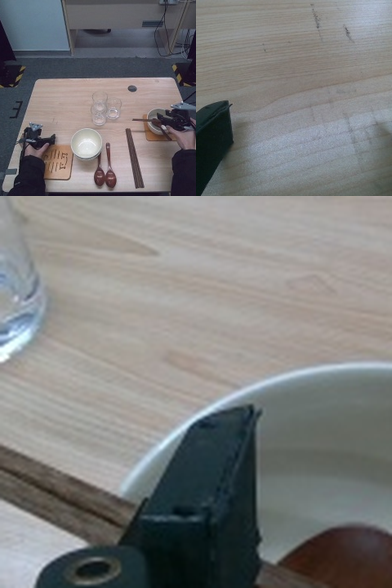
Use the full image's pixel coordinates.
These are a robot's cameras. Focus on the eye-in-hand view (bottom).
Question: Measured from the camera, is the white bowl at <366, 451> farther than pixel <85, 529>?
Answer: Yes.

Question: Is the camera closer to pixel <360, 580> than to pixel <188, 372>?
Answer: Yes.

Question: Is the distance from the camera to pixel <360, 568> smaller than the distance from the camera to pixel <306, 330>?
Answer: Yes.

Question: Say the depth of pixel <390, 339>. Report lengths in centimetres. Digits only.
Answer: 25.1

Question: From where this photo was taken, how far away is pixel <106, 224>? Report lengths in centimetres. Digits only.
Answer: 32.5

